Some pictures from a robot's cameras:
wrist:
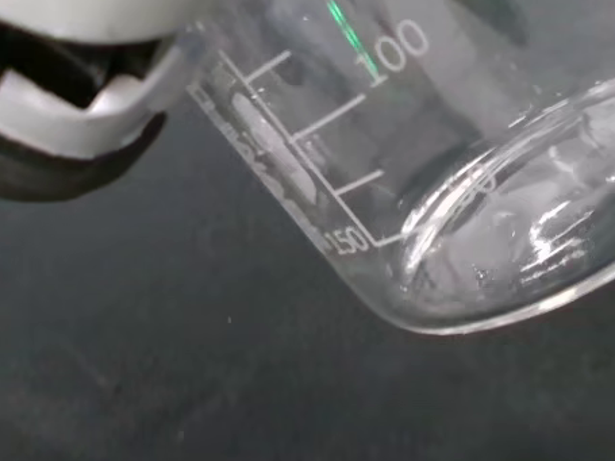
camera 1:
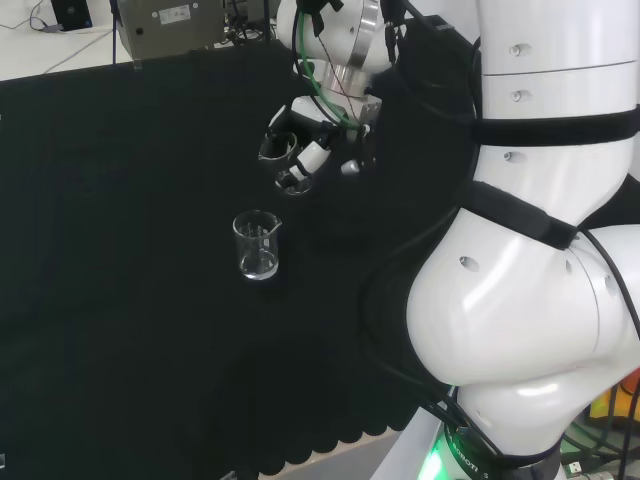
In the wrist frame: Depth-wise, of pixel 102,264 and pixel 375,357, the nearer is pixel 375,357.
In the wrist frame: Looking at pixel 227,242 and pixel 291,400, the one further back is pixel 227,242.
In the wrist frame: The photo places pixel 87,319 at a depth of 23 cm.
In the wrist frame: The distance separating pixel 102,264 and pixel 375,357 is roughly 11 cm.
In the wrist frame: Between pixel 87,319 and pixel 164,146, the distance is 9 cm.
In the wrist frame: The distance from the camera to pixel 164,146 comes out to 30 cm.
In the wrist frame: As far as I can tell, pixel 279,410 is 18 cm from the camera.
